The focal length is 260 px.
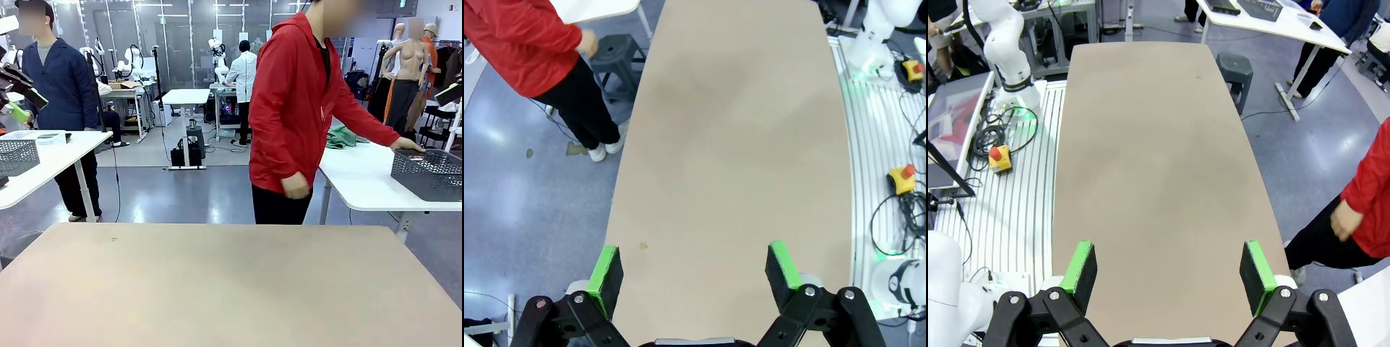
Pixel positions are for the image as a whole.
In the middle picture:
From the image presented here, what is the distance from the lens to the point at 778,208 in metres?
0.584

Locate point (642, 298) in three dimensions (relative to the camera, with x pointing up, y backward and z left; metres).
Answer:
(-0.282, -0.562, 0.122)

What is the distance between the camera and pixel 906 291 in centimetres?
43.5

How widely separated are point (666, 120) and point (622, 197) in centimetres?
23.3

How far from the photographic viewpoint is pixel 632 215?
627mm

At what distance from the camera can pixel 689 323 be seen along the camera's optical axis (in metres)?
0.532

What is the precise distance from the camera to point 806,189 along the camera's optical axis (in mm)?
588

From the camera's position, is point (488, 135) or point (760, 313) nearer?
point (760, 313)

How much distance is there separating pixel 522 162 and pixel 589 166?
0.671 meters

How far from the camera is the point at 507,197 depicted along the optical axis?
1.732m

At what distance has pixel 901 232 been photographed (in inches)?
24.94

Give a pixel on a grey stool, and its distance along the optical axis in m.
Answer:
[612, 51], 1.437 m

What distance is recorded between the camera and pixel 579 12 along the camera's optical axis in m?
0.963

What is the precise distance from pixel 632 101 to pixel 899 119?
165.8cm

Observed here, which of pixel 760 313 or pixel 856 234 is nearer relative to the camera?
pixel 760 313

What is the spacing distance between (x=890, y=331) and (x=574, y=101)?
173.6 cm

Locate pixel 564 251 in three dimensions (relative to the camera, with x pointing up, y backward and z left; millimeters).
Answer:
(-485, -1555, 867)

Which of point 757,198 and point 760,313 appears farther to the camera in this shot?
point 757,198
